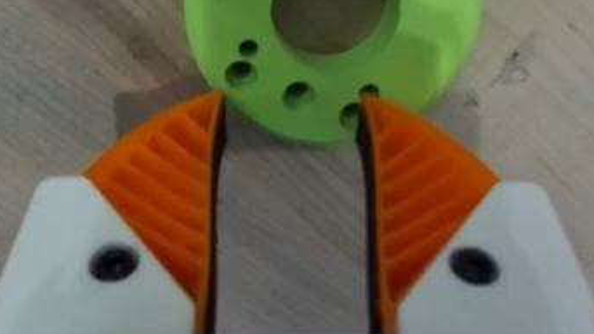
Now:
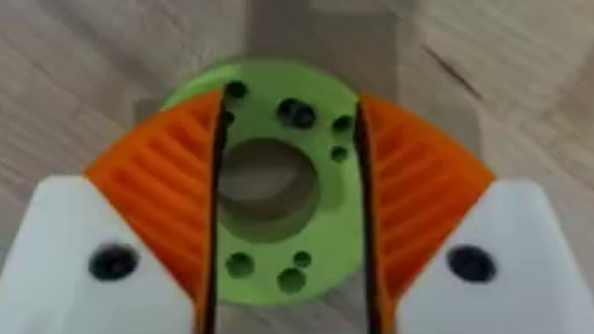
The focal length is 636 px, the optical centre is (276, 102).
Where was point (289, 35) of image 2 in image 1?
out of view
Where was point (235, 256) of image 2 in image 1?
[292, 87]
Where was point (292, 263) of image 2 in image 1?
[357, 96]
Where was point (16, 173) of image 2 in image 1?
out of view
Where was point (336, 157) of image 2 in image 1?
out of view
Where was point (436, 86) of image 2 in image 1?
out of view
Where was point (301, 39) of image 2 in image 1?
out of view
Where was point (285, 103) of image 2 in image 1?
out of view
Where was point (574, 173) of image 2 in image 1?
out of view
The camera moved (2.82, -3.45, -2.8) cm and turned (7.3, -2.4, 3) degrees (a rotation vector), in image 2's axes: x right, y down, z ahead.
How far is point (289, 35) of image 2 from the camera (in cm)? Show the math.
In image 1: out of view, so can't triangulate
Estimated depth ≈ 22.2 cm
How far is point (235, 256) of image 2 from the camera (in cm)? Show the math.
In image 1: (292, 87)
Lens distortion: small
Without the rotation = (292, 87) rotated by (-7.3, 2.4, -3) degrees = (320, 167)
Parallax in y = 167 - 256 = -89 px
Pixels from centre = 167 - 102 = 65 px
Depth = (focal length * move down - pixels from centre * move ahead) / parallax = (636 * (-3.45) - 65 * (-2.8)) / (-89) = (-2194.2 - (-182)) / (-89) = -2012.2 / (-89) = 22.6 cm
